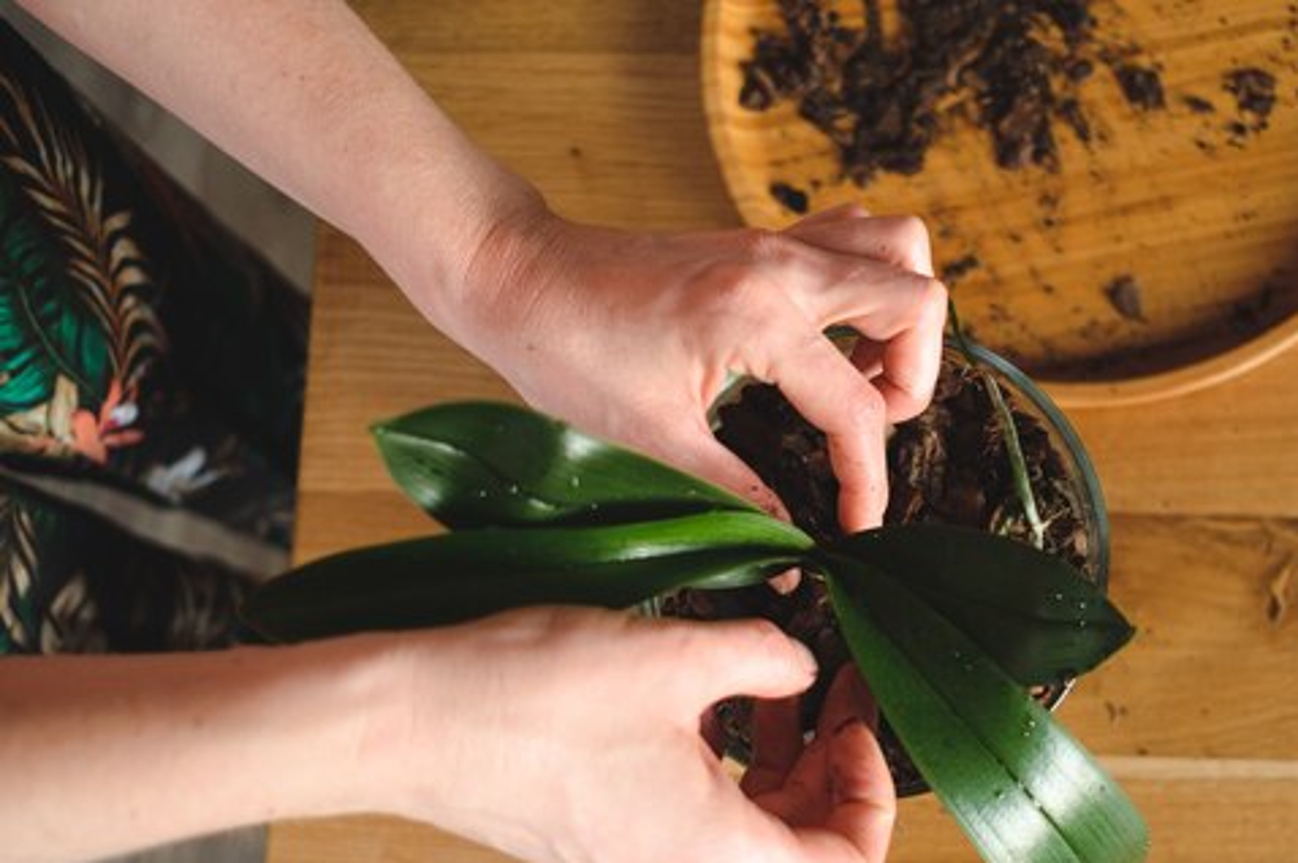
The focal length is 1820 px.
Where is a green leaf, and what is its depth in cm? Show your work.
Position in the image: (522, 573)
Endpoints: (245, 611), (810, 541)
Span in pixels = sqrt((810 - 245)^2 + (611 - 541)^2) = 569 px
Physical span: about 14.0 cm
Depth = focal length * physical span / span in pixels = 1820 * 14.0 / 569 = 44.8 cm
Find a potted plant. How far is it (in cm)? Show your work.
Position in the image: (875, 587)
Endpoints: (378, 440), (1144, 831)
Span in pixels = sqrt((1144 - 378)^2 + (831 - 440)^2) = 860 px
Physical span: about 21.5 cm
Depth = focal length * physical span / span in pixels = 1820 * 21.5 / 860 = 45.5 cm
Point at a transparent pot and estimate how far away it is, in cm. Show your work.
Position in the image: (1060, 487)
Endpoints: (745, 758), (1065, 416)
Span in pixels = sqrt((1065 - 745)^2 + (758 - 416)^2) = 468 px
Physical span: about 13.7 cm
Depth = focal length * physical span / span in pixels = 1820 * 13.7 / 468 = 53.3 cm
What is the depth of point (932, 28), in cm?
63.6
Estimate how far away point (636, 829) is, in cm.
44.7
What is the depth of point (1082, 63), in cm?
63.1
